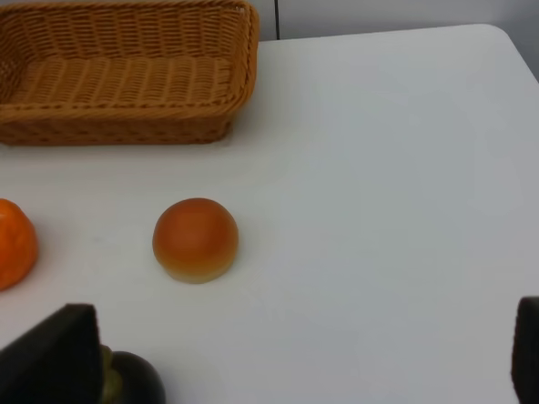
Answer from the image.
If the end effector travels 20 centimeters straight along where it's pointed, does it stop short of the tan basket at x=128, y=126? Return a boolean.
True
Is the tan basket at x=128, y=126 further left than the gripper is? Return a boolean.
True
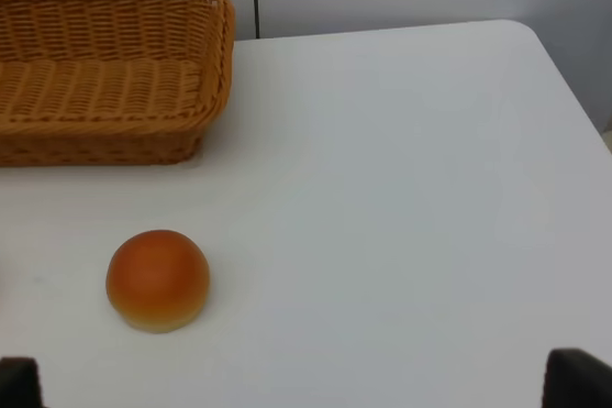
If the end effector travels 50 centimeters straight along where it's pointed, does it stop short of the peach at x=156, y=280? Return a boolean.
False
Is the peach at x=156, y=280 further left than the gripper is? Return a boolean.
True
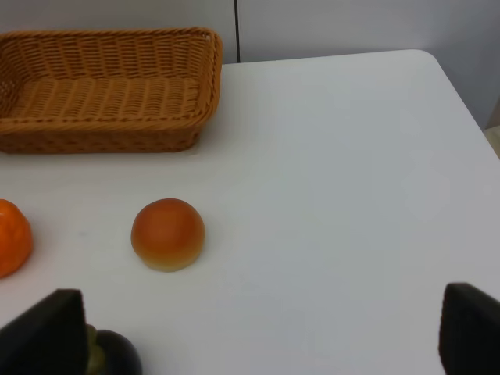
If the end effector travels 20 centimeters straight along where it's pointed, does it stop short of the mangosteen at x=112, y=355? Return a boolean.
False
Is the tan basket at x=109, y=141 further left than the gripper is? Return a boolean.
True
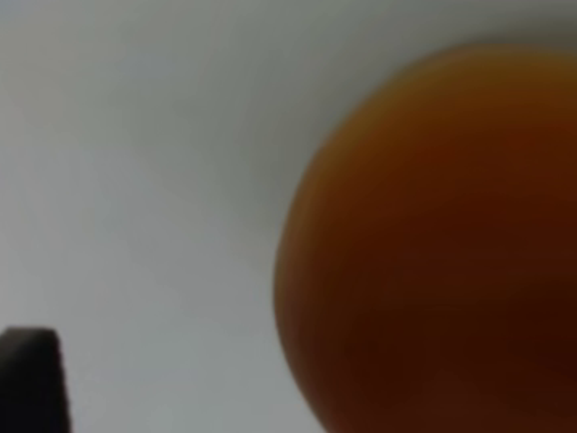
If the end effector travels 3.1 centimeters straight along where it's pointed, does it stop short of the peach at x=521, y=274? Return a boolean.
False
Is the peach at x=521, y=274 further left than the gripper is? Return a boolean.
False
